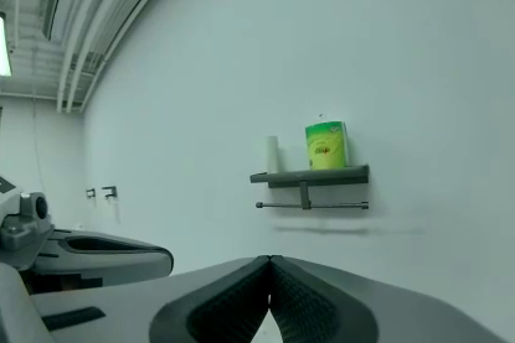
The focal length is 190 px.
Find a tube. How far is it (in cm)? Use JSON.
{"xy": [273, 152], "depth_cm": 49.8}
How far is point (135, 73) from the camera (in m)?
1.170
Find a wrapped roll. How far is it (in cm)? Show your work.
Position in the image: (325, 145)
Edges: (325, 123), (328, 169)
Size in pixels = √((328 − 325)² + (169 − 123)²) = 46 px
Actual size ≈ 10.0 cm
Distance from the camera = focal length × actual size / size in pixels = 190 × 10.0 / 46 = 41.3 cm
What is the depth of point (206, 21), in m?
0.749
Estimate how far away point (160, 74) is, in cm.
94.3
